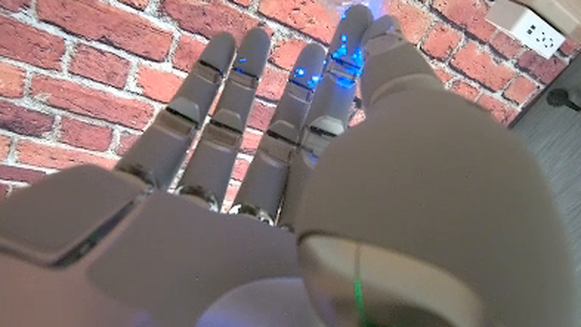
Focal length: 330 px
Q: Tell which is farther away: the surface at (562, 49) or the surface at (500, 8).
A: Looks like the surface at (562, 49).
Q: Tell which is farther away: the surface at (25, 14) or the surface at (543, 54).
A: Looks like the surface at (543, 54).
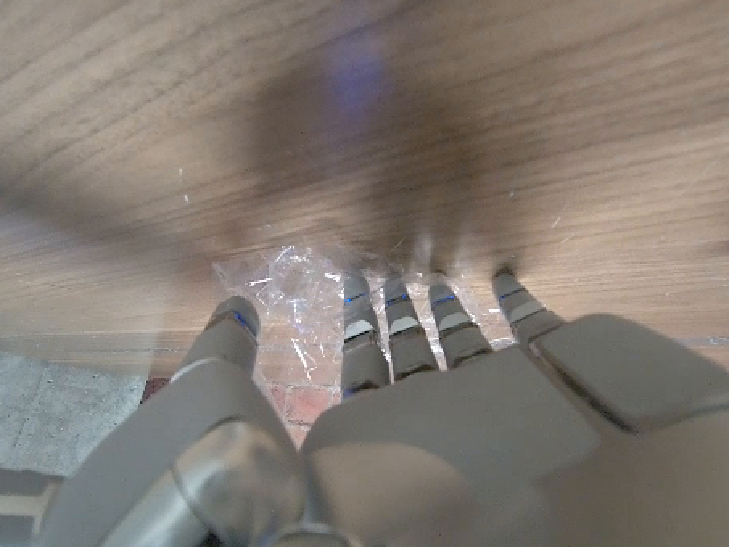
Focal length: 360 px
Q: Tell which is farther away: the surface at (210, 52) or the surface at (0, 287).
A: Looks like the surface at (0, 287).
Q: Tell which is farther away: the surface at (644, 61) or the surface at (663, 271).
A: Looks like the surface at (663, 271).
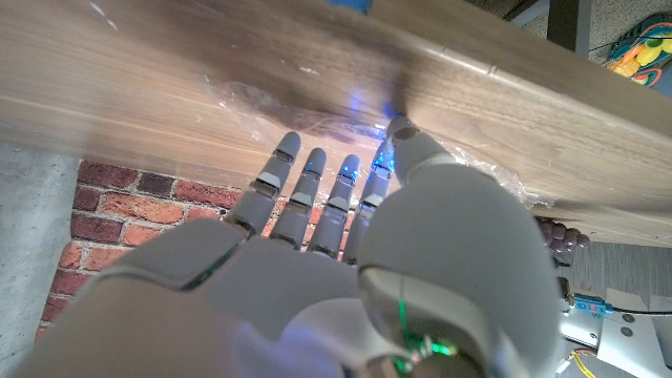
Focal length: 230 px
Q: Tell which is farther away: the surface at (295, 85) or the surface at (103, 236).
A: Looks like the surface at (103, 236).
Q: Tell which is farther away: the surface at (306, 108) or the surface at (393, 79).
A: Looks like the surface at (306, 108).
